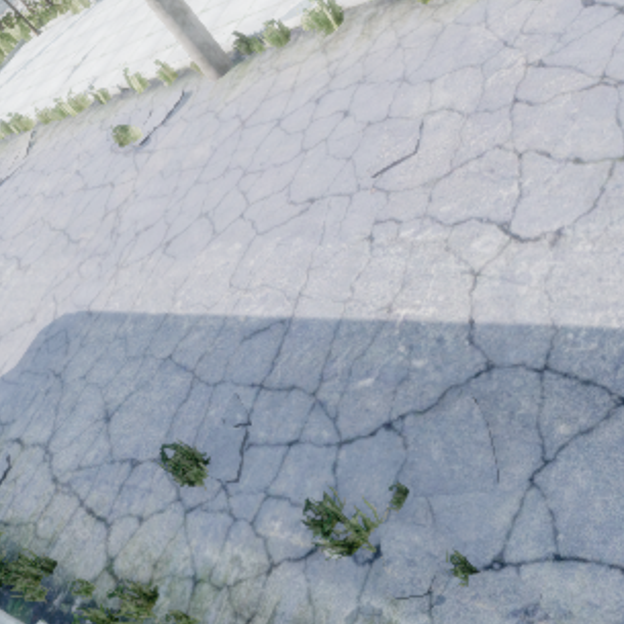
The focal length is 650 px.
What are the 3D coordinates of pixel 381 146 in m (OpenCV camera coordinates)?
(0.78, -1.76, 7.11)

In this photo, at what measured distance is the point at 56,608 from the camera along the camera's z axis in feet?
18.9

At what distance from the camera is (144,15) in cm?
1697

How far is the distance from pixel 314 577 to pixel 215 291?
3.74m

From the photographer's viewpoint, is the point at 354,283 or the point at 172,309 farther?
the point at 172,309

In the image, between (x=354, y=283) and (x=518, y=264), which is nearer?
(x=518, y=264)

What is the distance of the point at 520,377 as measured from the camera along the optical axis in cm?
441

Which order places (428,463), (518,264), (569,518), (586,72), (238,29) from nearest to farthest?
1. (569,518)
2. (428,463)
3. (518,264)
4. (586,72)
5. (238,29)

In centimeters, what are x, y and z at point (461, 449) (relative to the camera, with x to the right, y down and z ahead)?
(102, 93, 430)

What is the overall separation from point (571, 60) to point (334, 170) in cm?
266

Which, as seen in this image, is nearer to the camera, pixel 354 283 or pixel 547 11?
pixel 354 283

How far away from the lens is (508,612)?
11.5ft

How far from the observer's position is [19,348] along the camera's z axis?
9.45 m

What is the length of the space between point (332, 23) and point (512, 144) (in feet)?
15.7

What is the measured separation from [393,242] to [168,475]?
117 inches

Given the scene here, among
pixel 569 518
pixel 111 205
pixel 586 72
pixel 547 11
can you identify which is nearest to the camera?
pixel 569 518

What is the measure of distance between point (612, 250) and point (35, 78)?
761 inches

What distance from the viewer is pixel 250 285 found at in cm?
704

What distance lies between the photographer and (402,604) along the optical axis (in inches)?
155

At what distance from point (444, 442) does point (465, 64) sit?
182 inches

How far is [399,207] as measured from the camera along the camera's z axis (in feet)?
20.8

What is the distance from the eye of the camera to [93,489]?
6.49 metres

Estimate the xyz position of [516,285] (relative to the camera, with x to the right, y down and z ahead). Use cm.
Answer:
(158, -19, 493)
